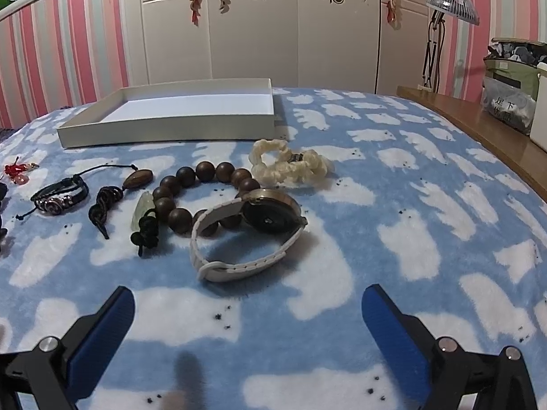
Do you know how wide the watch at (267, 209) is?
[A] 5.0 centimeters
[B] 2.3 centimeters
[A]
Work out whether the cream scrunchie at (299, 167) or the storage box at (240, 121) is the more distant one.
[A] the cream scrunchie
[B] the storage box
[B]
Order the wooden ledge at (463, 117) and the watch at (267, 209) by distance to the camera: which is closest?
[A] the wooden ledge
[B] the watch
[B]
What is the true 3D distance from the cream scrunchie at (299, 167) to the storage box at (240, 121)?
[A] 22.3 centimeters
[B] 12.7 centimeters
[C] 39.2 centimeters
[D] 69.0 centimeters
[B]
